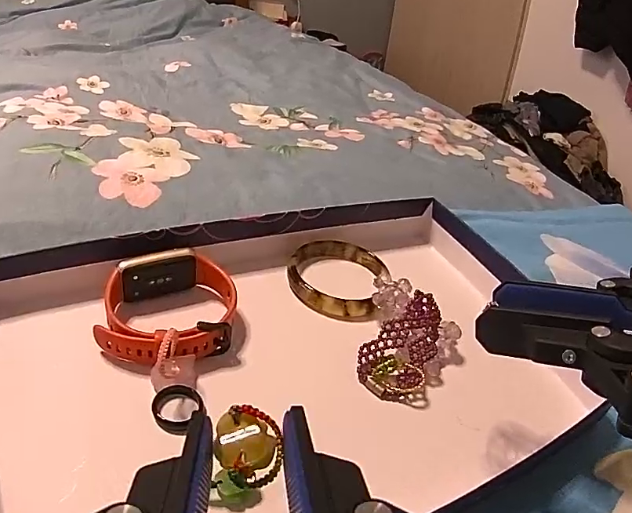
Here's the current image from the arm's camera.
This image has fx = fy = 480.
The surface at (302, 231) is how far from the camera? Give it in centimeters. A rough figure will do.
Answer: About 30 centimeters
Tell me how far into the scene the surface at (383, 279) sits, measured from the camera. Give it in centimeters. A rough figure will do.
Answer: About 28 centimeters
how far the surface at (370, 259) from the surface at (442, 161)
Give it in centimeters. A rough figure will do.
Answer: About 49 centimeters
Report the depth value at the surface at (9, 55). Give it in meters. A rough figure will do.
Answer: About 0.87 meters
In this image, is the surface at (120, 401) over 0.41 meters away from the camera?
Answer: No
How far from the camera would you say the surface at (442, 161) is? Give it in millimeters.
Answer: About 737 millimeters
